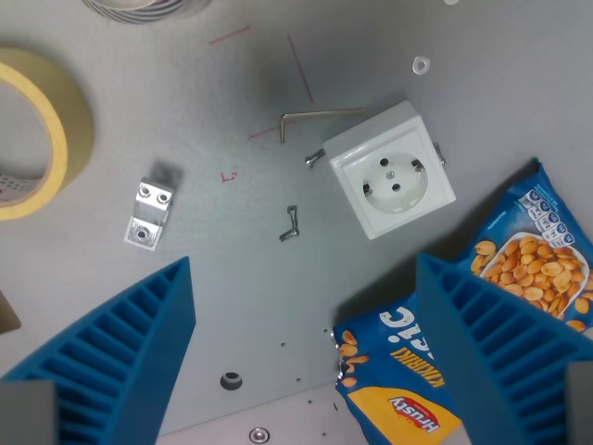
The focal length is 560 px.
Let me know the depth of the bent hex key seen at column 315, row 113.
approximately 15.0 in
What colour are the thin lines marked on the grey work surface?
Red
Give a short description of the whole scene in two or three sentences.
A grey work surface is seen from above, scattered with small metal hardware, a bent hex key and a white wall socket. A roll of yellowish tape sits at the left, and a blue snack bag lies at the lower right. Two blue ribbed gripper fingers reach in from the lower corners.
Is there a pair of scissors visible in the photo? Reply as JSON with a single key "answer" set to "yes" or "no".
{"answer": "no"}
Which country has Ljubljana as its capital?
Slovenia
